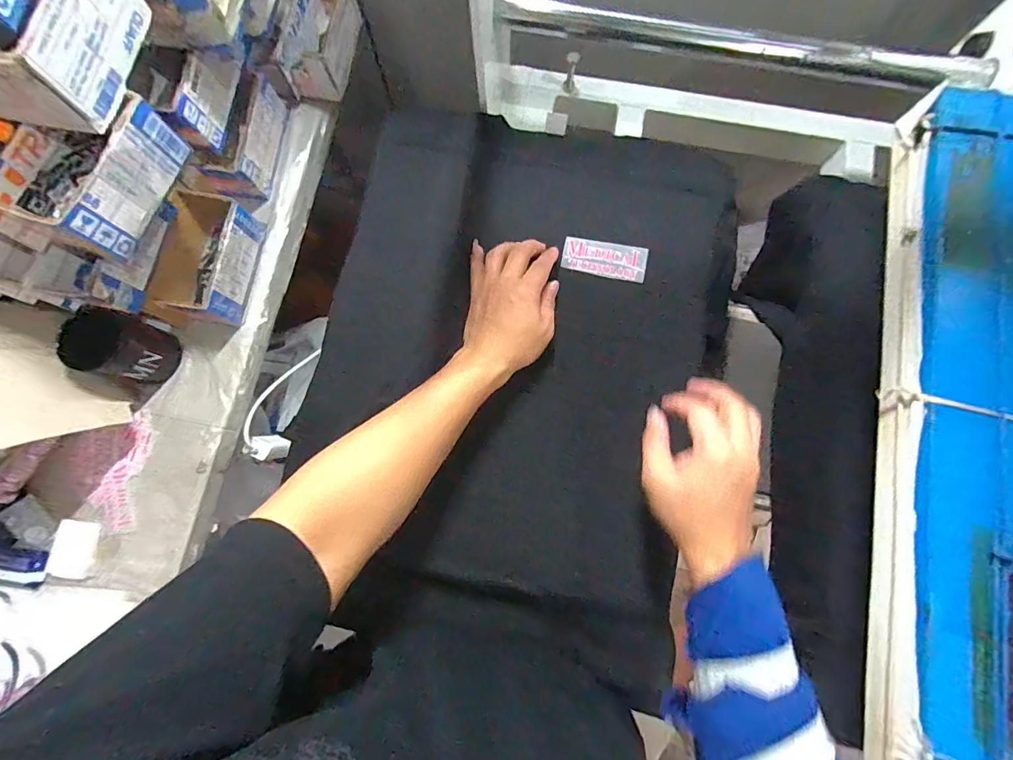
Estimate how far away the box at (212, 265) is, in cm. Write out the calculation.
Endpoints: (221, 196), (192, 313)
Physical size ≈ 16.5 cm
Size in the image = √((221 - 192)² + (313 - 196)²) = 121 px
Focal length ≈ 430 px
Distance from the camera = focal length × physical size / size in the image = 430 × 16.5 / 121 = 58.6 cm
